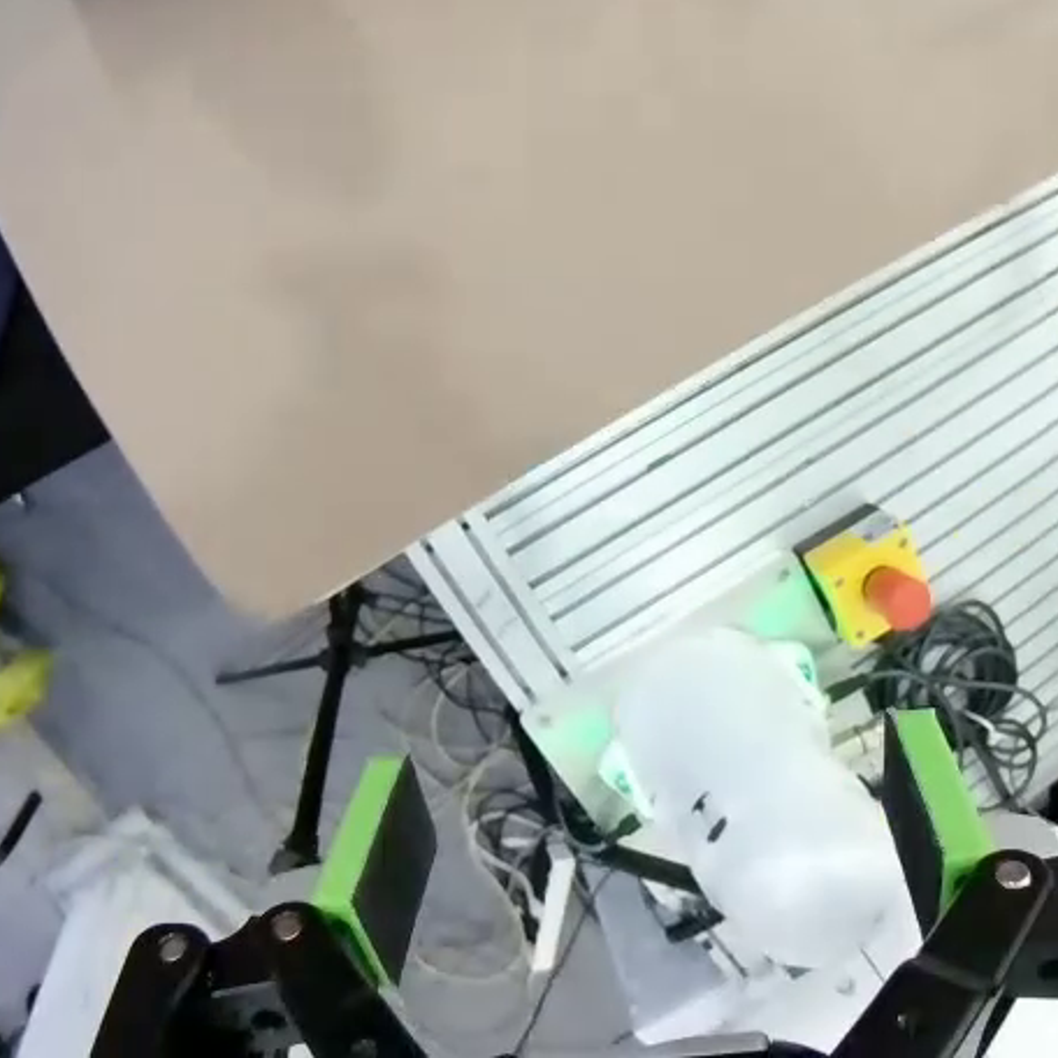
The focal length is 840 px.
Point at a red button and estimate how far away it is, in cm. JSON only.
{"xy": [899, 595], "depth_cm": 56.3}
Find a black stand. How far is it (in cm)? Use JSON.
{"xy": [342, 653], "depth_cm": 96.7}
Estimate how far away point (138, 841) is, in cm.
134.9
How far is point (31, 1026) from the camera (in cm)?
99.8
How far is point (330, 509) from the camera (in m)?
0.41
